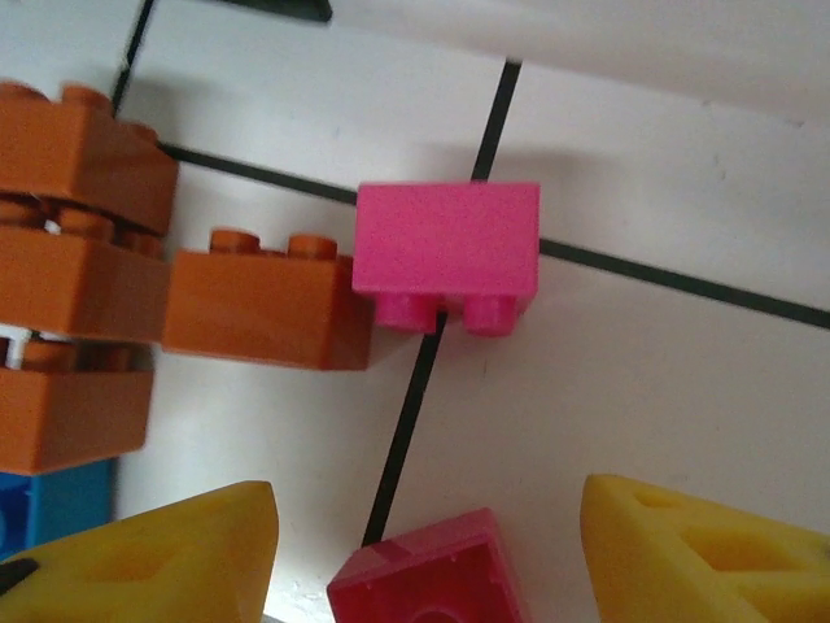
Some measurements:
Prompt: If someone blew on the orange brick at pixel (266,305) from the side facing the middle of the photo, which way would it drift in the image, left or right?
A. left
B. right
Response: A.

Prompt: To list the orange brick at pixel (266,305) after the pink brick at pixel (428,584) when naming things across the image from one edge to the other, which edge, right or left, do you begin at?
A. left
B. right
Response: B.

